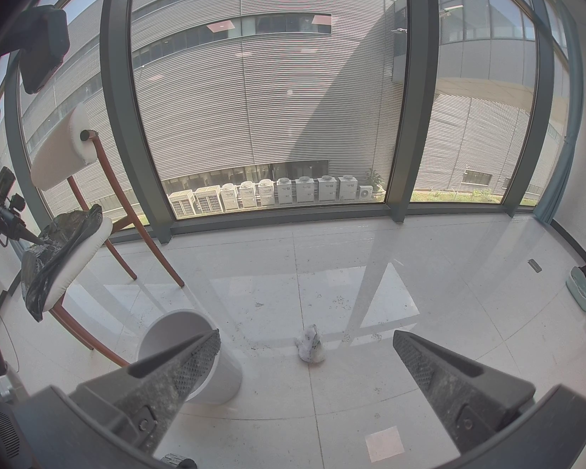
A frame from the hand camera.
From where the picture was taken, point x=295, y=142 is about 89 centimeters away.
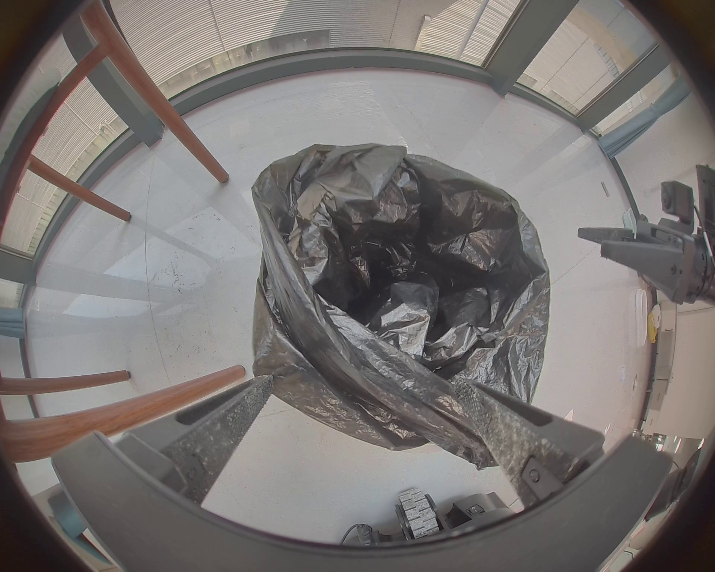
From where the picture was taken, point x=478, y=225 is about 15 centimeters away.
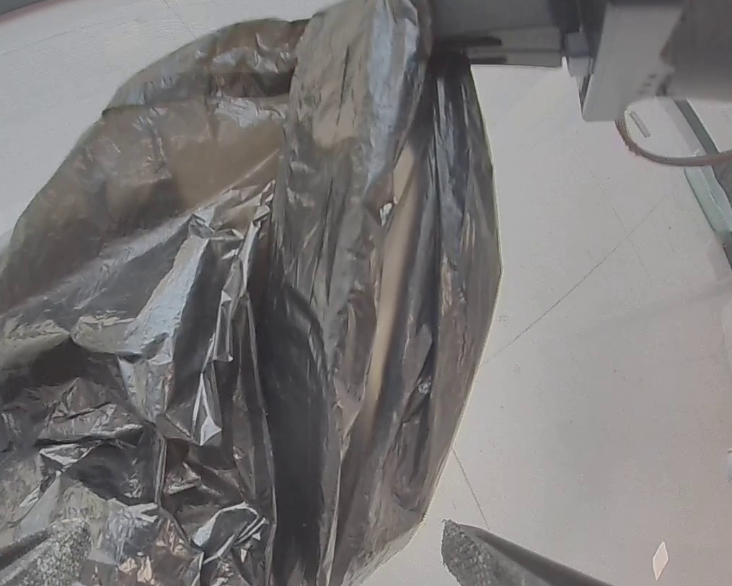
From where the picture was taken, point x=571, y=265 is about 71 centimeters away.
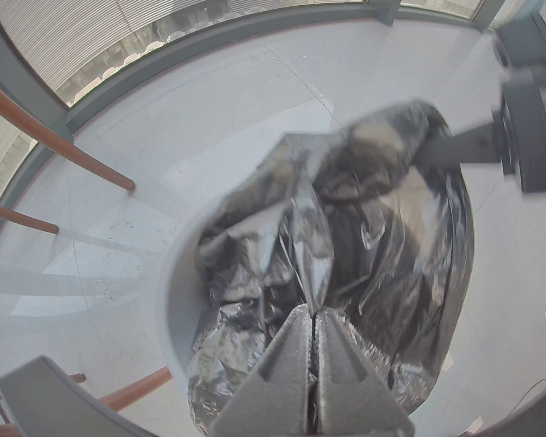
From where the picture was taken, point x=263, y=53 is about 54 centimeters away.
